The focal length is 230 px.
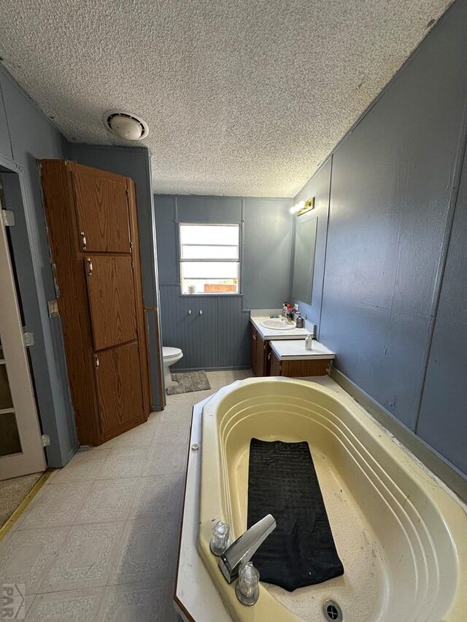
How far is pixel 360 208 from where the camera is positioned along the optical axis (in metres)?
1.53

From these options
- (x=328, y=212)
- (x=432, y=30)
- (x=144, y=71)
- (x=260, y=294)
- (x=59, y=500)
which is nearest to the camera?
(x=432, y=30)

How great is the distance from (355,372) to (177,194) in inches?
108

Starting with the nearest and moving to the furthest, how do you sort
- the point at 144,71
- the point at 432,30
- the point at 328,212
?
the point at 432,30
the point at 144,71
the point at 328,212

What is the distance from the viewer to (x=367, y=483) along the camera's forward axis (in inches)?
49.1

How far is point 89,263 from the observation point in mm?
1653

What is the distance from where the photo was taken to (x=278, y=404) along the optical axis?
1.79 meters

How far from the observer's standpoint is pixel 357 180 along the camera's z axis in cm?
157

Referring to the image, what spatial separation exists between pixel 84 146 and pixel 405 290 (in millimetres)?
2489

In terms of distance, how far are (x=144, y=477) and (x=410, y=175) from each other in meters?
2.37

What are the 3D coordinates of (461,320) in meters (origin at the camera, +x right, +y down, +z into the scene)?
(0.89, 0.04, 0.91)

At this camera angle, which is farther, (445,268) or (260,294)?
(260,294)

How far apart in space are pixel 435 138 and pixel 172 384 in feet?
9.80

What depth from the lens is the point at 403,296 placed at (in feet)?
3.90

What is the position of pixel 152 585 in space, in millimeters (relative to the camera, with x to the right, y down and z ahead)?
(-366, 1233, 1052)

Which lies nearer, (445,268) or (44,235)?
(445,268)

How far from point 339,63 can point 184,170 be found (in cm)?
153

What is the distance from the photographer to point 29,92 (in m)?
1.34

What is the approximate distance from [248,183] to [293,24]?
64.8 inches

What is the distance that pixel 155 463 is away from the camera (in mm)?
1725

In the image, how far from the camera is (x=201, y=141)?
1.80 metres

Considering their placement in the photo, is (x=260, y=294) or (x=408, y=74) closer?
(x=408, y=74)

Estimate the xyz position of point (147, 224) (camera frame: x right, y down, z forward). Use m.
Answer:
(-0.74, -0.75, 2.02)
